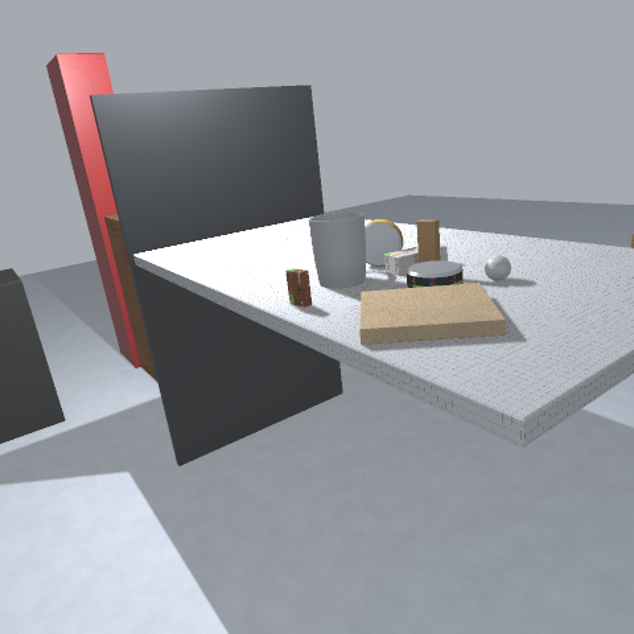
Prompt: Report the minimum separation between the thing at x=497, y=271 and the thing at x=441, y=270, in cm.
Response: 4.0

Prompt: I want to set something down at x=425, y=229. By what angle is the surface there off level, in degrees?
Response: 88

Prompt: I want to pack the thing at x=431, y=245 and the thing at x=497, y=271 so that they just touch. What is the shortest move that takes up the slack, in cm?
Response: 7.6

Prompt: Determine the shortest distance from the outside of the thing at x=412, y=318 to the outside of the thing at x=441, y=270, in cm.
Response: 0.8

